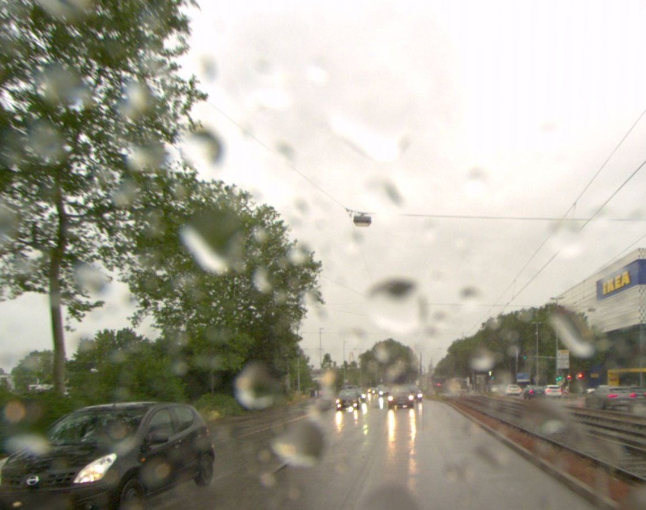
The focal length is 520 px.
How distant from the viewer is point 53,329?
18.1m

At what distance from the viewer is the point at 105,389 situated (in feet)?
63.5

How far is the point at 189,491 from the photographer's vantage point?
25.8 feet

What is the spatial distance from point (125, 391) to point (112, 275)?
16.6 feet

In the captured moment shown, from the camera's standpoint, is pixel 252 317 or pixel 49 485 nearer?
pixel 49 485

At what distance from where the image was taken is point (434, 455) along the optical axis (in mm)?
10489

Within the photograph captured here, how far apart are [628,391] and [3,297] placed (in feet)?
95.1

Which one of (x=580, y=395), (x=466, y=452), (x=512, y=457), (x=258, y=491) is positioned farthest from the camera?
(x=580, y=395)

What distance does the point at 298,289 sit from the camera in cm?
3463

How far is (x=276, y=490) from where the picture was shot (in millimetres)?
8105

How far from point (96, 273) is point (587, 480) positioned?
19.7 metres

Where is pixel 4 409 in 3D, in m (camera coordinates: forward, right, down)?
(13.89, -7.91, 3.96)

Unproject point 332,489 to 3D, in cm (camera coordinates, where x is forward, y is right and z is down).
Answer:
(787, 13, 374)

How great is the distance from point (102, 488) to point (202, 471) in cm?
250

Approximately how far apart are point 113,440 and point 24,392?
10.3 metres

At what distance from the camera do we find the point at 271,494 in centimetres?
788

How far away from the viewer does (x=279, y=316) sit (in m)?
34.2

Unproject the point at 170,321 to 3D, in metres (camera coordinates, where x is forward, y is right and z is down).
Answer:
(39.34, -10.69, 4.97)

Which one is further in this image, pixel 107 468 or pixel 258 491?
pixel 258 491

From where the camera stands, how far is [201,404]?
97.8 feet

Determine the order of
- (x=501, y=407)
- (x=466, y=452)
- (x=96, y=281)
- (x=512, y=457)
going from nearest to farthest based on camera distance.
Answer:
(x=512, y=457) < (x=466, y=452) < (x=96, y=281) < (x=501, y=407)

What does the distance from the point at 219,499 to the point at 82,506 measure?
2.46m

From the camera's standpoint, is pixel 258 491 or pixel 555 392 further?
pixel 555 392
